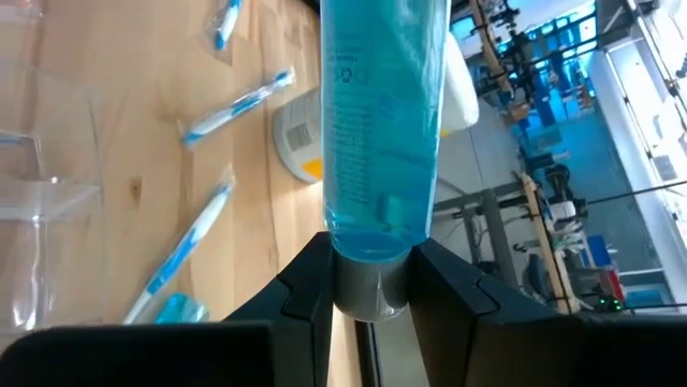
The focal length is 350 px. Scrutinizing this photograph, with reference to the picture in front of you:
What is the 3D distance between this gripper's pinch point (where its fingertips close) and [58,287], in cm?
22.0

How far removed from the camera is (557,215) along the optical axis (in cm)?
247.4

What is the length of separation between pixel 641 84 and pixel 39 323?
5472 mm

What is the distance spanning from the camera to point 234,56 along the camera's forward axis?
40.0 centimetres

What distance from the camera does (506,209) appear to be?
3.035 metres

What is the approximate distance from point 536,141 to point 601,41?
1.351m

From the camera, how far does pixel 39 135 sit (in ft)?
0.753

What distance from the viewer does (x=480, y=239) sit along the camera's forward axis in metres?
2.870

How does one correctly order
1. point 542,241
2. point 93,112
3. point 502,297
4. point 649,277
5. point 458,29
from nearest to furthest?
point 502,297 < point 93,112 < point 542,241 < point 458,29 < point 649,277

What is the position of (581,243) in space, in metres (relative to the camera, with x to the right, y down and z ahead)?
(1.671, 0.365, 2.416)

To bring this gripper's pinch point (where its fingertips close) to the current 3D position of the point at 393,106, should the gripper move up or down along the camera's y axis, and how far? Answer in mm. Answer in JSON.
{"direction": "up", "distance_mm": 37}

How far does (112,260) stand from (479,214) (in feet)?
9.870

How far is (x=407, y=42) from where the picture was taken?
0.234 ft

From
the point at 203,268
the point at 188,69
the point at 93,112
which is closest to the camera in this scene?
the point at 93,112

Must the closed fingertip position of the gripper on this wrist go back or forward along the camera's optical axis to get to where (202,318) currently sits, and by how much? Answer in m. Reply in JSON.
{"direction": "forward", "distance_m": 0.160}

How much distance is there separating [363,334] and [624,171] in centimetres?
491.4

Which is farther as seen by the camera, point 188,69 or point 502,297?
point 188,69

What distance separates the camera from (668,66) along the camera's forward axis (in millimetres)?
3855

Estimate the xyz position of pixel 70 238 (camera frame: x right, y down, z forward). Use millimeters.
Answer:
(-179, 31, 229)

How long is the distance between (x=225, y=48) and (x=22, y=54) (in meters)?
0.192

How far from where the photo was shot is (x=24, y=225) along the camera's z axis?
0.694ft

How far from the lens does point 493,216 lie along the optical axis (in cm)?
275.5

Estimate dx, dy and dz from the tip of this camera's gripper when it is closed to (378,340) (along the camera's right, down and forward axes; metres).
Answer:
(0.038, 0.175, 0.345)

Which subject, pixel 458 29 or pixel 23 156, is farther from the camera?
pixel 458 29

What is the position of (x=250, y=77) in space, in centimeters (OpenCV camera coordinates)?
(-10.7, -13.3, 41.2)

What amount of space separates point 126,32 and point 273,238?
0.231 metres

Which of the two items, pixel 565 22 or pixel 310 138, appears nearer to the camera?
pixel 310 138
